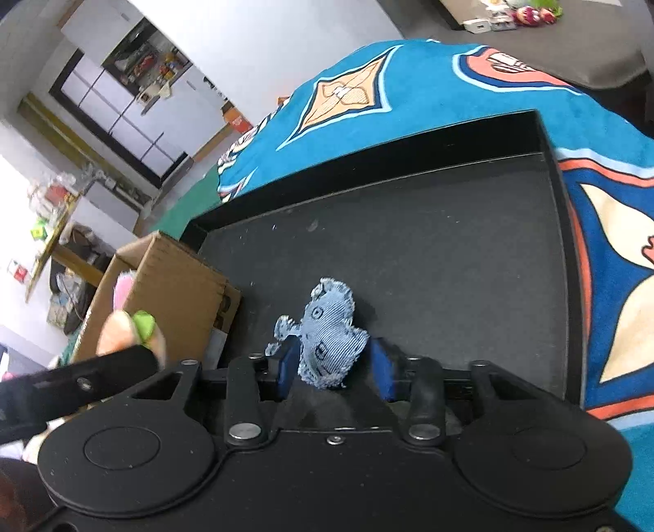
(1) Need to know how much deeper the tray near (450,246) is than the burger near (131,327). Tell me briefly.
Solution: Around 0.058m deeper.
(2) Need to know how much deeper the spot at pixel (375,37) is than the frayed denim toy near (327,323). Tell me briefly.
Solution: Around 1.008m deeper.
(3) Need to know how much deeper the spot at pixel (200,30) is than the cardboard box near (172,287). Tell me briefly.
Solution: Around 0.750m deeper.
(4) Need to know how much deeper the spot at pixel (367,121) is than the spot at pixel (525,330). Tell me briefly.
Solution: Around 0.183m deeper.
(5) Need to know how much deeper the spot at pixel (97,261) is than the spot at pixel (342,325). Tell me briefly.
Solution: Around 1.137m deeper.
(6) Where along the depth axis is the spot at pixel (95,367), counting from the camera? Tell me briefly.
Solution: The depth is 0.080m.
(7) What's the distance between the cardboard box near (172,287) and the spot at pixel (342,325)? Tell me briefly.
Solution: approx 0.129m
